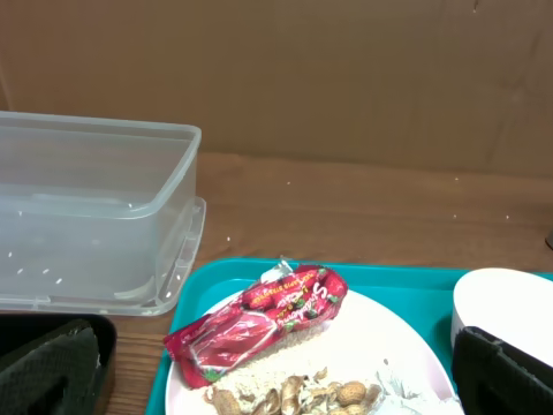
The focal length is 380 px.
Input: Is the red wrapper too wide to fit in the gripper, which opens to 100 millimetres? Return JSON.
Output: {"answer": false}
Input: In the photo, does the red wrapper lie right or left of the white plate located at (x=394, y=344)? Return JSON.
Output: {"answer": "left"}
